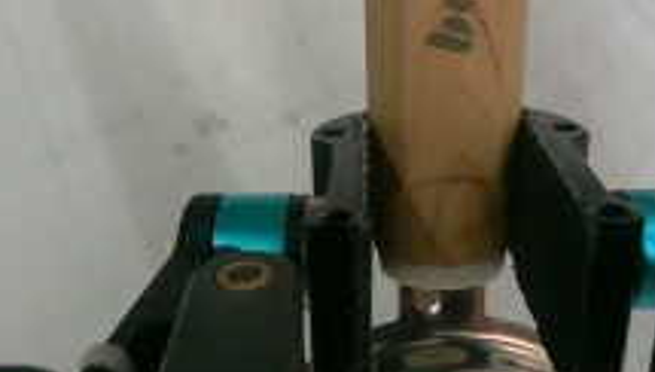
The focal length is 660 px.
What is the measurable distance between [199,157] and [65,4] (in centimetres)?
6.1

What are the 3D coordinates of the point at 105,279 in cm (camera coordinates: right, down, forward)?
(-5.3, 2.2, 16.6)

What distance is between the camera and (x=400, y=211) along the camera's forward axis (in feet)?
0.31

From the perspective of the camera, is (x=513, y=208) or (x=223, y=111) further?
(x=223, y=111)

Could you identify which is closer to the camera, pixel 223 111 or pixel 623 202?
pixel 623 202

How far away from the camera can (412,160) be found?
0.09 meters

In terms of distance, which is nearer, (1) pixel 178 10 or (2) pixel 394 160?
(2) pixel 394 160

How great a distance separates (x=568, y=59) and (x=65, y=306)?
0.14 m

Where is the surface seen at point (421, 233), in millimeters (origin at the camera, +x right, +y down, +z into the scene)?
(14, 7, 94)

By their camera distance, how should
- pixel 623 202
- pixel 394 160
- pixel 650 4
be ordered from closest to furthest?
1. pixel 623 202
2. pixel 394 160
3. pixel 650 4

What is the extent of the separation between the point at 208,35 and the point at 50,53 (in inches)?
1.72

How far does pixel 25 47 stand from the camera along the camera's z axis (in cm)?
18.4

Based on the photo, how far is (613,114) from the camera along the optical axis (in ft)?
0.52

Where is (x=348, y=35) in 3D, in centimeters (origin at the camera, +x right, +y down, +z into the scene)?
(0.6, -4.0, 17.2)

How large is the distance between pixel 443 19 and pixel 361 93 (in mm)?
86

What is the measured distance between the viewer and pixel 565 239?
78 millimetres

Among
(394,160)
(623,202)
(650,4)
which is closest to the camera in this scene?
(623,202)

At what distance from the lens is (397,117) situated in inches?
3.54

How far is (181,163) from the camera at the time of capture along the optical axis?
170 millimetres

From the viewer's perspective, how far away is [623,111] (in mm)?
159

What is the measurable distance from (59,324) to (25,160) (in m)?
0.04

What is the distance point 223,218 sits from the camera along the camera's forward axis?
0.08 meters

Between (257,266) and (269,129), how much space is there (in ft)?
0.33
